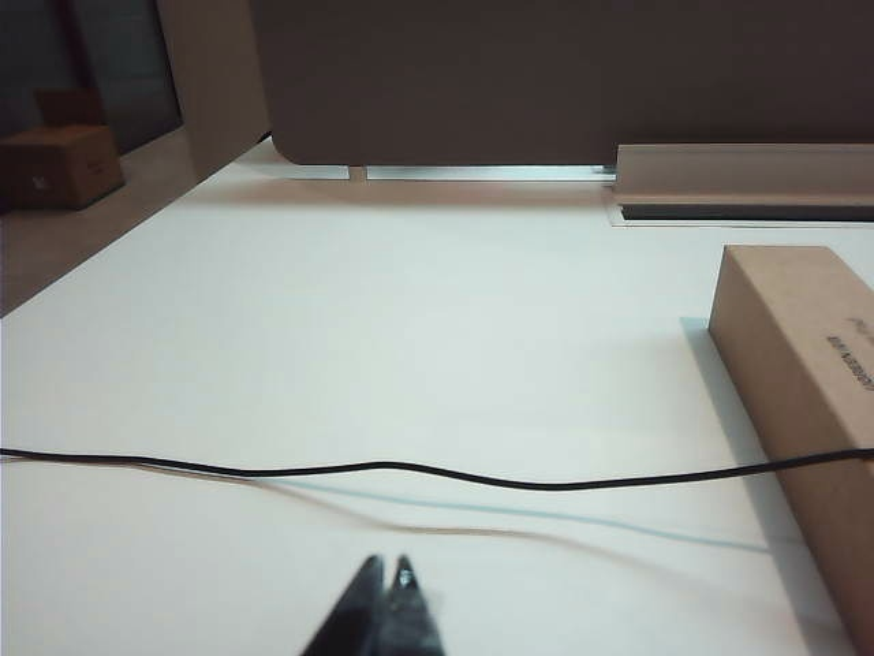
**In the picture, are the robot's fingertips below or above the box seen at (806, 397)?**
Below.

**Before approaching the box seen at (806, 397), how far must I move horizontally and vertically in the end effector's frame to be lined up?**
Right: 173 mm; down: 88 mm.

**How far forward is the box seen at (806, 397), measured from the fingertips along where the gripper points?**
Roughly 174 mm.

